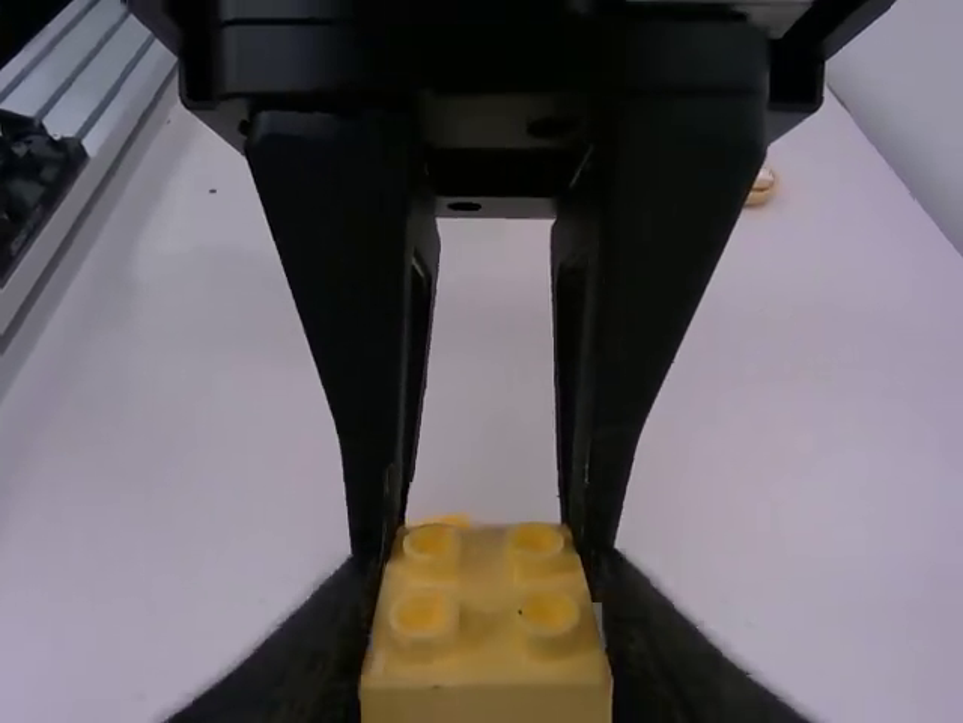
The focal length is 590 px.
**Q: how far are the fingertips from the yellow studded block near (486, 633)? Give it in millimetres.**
15 mm from the fingertips.

